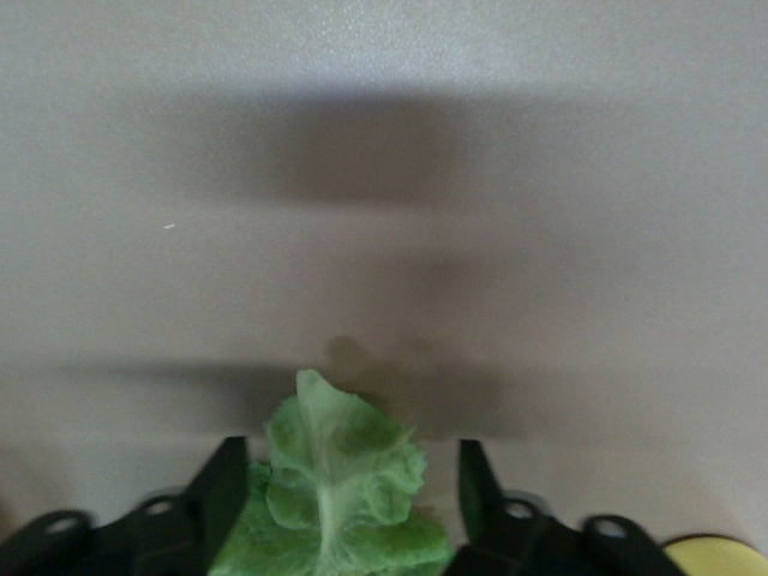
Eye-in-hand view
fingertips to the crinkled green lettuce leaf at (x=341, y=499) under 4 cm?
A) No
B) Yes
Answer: B
